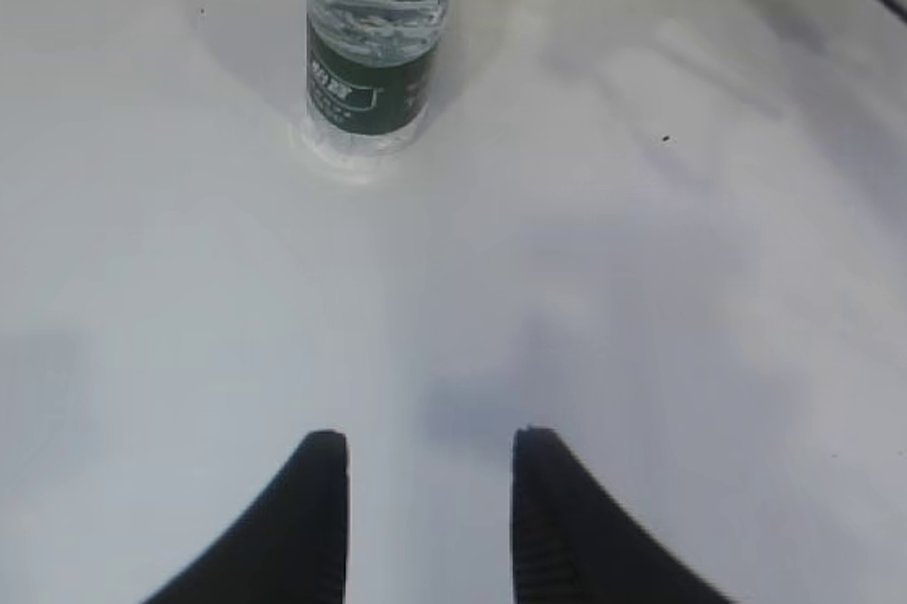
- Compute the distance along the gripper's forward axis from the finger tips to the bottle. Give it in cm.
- Approx. 22.1 cm.
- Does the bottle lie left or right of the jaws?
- That's left.
